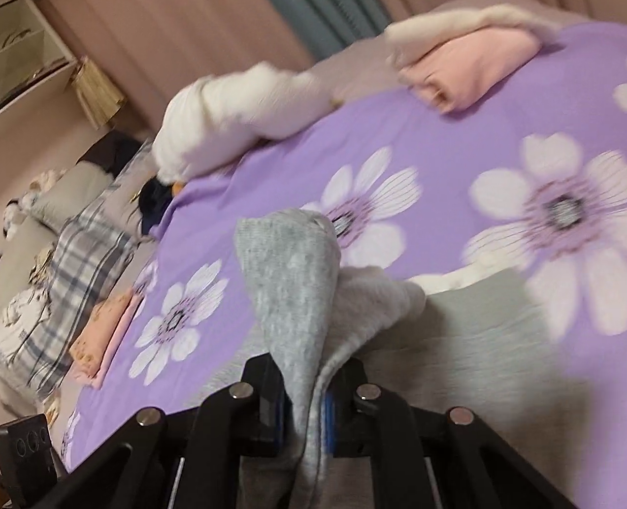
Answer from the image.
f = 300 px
plaid blanket pixel ... (63, 289)
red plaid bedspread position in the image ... No red plaid bedspread visible
